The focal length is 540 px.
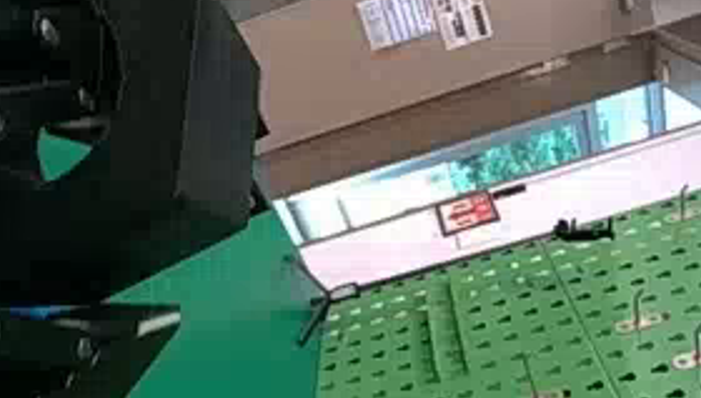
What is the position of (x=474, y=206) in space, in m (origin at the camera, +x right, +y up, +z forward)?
(0.368, -0.023, 1.576)

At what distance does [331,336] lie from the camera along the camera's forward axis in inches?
43.99

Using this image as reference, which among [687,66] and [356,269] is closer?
[356,269]

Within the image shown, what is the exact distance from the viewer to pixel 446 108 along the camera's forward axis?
2.64 metres

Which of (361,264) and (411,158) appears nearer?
(361,264)

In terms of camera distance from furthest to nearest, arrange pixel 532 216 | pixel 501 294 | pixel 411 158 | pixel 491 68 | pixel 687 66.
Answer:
pixel 411 158 > pixel 491 68 > pixel 687 66 > pixel 532 216 > pixel 501 294

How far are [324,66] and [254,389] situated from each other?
2.03 metres

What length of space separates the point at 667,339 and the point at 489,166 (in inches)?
114.20

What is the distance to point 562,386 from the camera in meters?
0.80

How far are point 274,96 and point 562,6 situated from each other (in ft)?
4.60

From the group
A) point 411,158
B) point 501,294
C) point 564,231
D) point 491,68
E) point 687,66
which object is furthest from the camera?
point 411,158

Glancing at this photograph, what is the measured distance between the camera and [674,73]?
7.293 ft

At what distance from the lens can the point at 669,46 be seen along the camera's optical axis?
2249 millimetres

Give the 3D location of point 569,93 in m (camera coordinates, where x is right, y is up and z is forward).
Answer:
(1.072, 0.515, 2.575)

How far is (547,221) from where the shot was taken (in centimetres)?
138.4

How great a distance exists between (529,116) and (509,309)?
6.094 feet

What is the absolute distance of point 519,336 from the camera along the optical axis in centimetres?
92.3

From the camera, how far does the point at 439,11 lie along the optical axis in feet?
8.13

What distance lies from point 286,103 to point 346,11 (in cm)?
51.6

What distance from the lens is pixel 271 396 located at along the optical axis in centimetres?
82.3

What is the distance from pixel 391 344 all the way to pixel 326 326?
17.7cm

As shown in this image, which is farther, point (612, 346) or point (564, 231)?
point (564, 231)

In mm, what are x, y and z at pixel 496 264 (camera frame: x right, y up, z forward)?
(310, -138, 1116)
